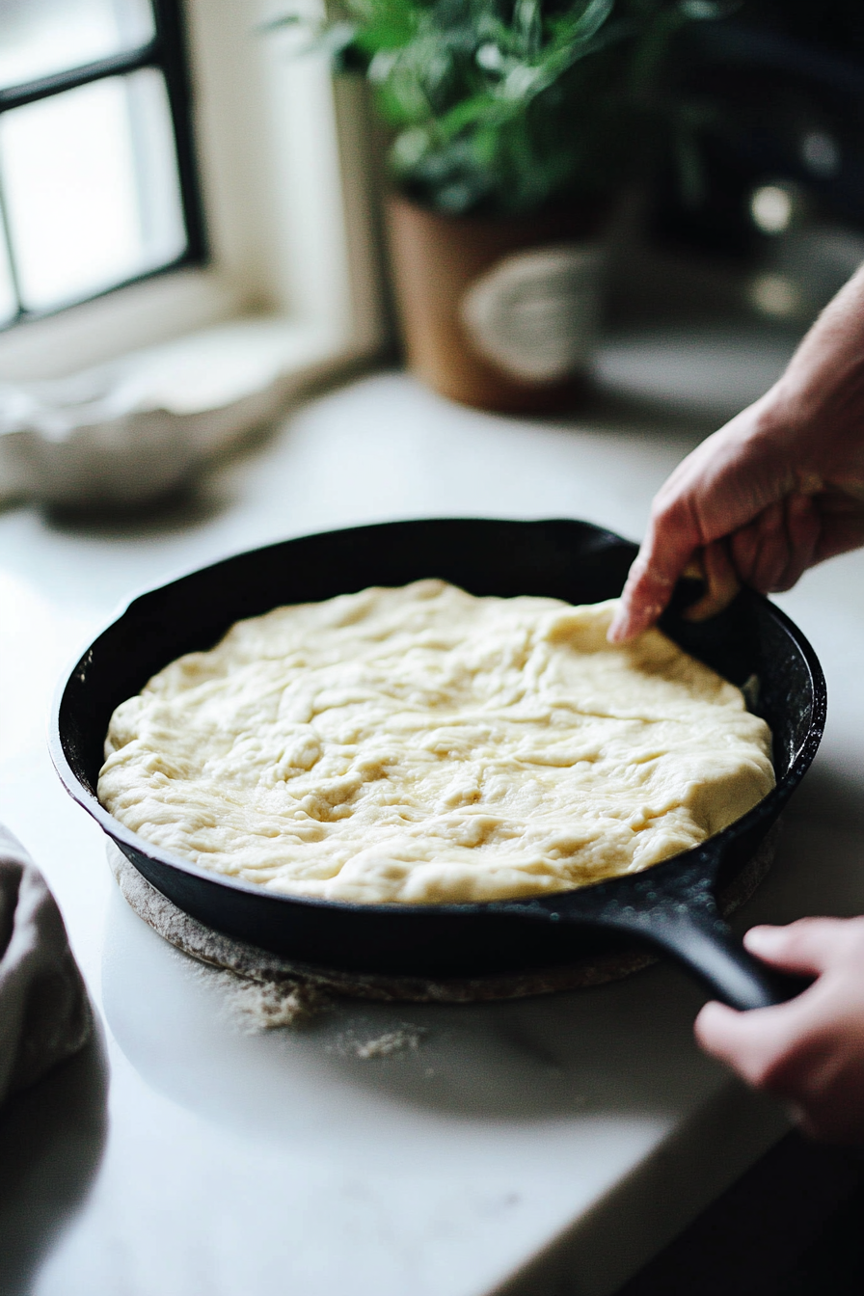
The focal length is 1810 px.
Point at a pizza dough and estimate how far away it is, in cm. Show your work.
Location: (430, 752)
Endpoints: (109, 752), (767, 746)
Size in pixels = √((767 - 109)² + (752 - 746)²) = 658 px
Actual size ≈ 24.8 cm
Distance = focal length × actual size / size in pixels = 1810 × 24.8 / 658 = 68.2 cm
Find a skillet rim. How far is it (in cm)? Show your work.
Location: (456, 911)
Endpoints: (55, 762), (812, 756)
Size in pixels = √((812 - 55)² + (762 - 756)²) = 757 px
Actual size ≈ 24.8 cm
Distance = focal length × actual size / size in pixels = 1810 × 24.8 / 757 = 59.3 cm
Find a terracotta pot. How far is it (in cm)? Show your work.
Location: (499, 302)
Endpoints: (391, 232), (587, 362)
Size in pixels = √((587 - 391)² + (362 - 232)²) = 235 px
Actual size ≈ 12.9 cm
Distance = focal length × actual size / size in pixels = 1810 × 12.9 / 235 = 99.4 cm
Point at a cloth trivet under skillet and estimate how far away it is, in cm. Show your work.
Location: (372, 983)
Endpoints: (139, 915), (740, 904)
Size in pixels = √((740 - 139)² + (915 - 904)²) = 601 px
Actual size ≈ 20.5 cm
Distance = focal length × actual size / size in pixels = 1810 × 20.5 / 601 = 61.7 cm
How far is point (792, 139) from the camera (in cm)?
106.4
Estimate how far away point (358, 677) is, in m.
0.731
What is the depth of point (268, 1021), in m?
0.610
